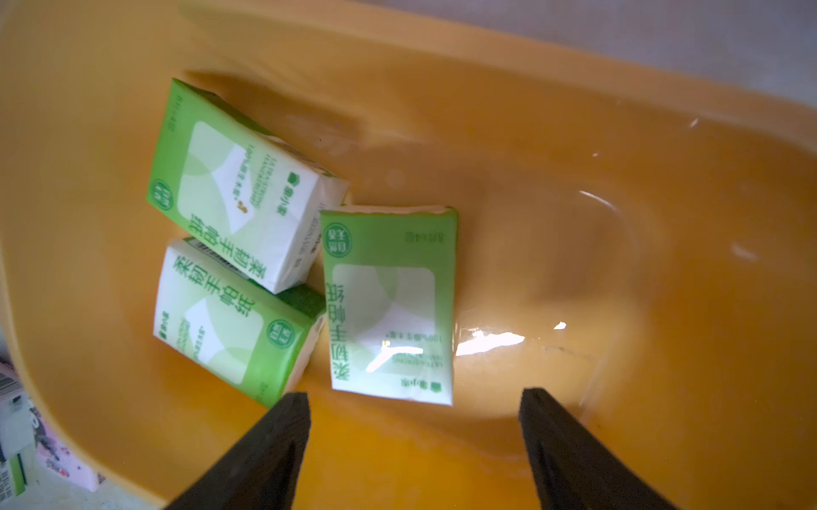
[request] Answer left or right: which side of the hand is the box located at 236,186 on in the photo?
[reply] left
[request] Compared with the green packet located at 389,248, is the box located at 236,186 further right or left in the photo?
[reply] left
